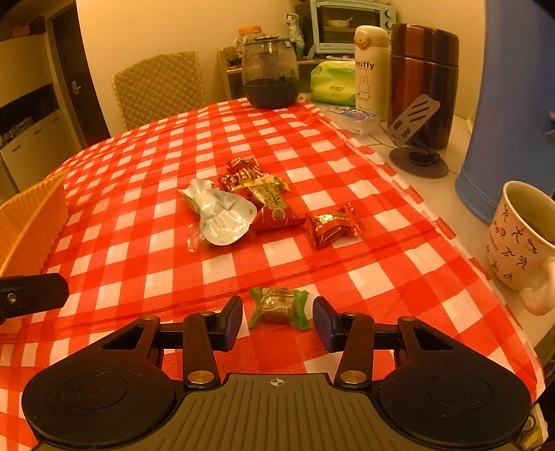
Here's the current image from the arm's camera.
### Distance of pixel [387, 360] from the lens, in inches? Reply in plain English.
Pixel [387, 360] has a depth from the camera of 5.5 inches.

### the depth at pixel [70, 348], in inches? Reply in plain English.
In camera coordinates, pixel [70, 348] has a depth of 6.3 inches.

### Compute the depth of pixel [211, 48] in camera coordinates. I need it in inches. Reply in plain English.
The z-distance from the camera to pixel [211, 48] is 42.2 inches.

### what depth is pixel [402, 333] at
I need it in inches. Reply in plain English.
In camera coordinates, pixel [402, 333] has a depth of 3.0 inches.

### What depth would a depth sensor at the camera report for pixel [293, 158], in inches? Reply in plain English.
Looking through the camera, pixel [293, 158] is about 13.3 inches away.

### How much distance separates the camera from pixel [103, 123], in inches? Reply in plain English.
The camera sees pixel [103, 123] at a depth of 95.9 inches.

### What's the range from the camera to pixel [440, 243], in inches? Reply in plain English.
The camera is separated from pixel [440, 243] by 8.0 inches.

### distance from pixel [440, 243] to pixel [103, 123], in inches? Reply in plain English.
distance from pixel [440, 243] to pixel [103, 123] is roughly 137.8 inches

